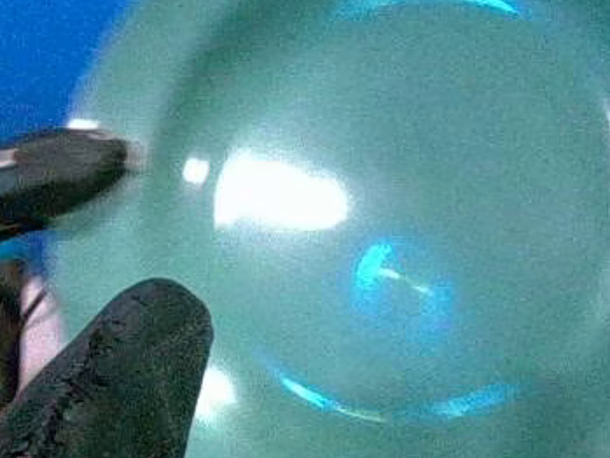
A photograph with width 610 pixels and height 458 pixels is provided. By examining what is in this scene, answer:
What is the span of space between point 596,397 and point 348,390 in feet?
0.208

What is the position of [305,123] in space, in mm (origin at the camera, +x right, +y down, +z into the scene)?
(0, -32, 215)

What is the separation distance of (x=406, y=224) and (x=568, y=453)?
7.3 cm

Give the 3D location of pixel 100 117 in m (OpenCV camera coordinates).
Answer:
(-0.067, -0.037, 0.246)

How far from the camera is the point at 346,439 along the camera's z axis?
0.188 m

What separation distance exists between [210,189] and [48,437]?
184mm

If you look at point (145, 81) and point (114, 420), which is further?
point (145, 81)

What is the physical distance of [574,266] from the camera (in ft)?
0.560

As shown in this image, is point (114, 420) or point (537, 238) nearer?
point (114, 420)

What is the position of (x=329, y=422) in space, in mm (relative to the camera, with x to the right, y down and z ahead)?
(7, 52, 189)

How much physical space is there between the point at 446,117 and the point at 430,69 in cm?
1.8

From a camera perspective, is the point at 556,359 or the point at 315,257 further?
the point at 315,257

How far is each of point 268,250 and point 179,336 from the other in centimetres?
12.3

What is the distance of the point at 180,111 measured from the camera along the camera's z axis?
0.249 meters

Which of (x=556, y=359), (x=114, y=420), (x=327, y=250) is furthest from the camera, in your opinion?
(x=327, y=250)

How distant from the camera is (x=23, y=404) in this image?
0.243 ft

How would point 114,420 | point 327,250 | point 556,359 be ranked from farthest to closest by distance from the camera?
point 327,250 → point 556,359 → point 114,420

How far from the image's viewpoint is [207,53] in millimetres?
246

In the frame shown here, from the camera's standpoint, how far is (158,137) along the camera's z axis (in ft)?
0.816

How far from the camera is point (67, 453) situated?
0.068 meters

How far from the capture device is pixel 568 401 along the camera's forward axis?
169 mm

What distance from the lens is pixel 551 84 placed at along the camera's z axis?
194mm

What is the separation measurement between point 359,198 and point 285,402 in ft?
0.201
